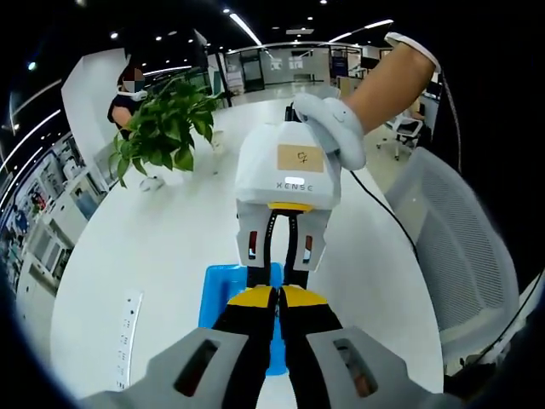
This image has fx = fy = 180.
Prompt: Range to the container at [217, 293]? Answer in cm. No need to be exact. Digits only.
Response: 27

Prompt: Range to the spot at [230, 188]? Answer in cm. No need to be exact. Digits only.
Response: 50

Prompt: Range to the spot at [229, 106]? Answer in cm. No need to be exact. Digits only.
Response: 152

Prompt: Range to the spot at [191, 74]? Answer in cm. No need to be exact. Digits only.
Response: 403

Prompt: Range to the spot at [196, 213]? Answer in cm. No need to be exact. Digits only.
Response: 44

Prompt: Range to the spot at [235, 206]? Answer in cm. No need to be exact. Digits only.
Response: 44

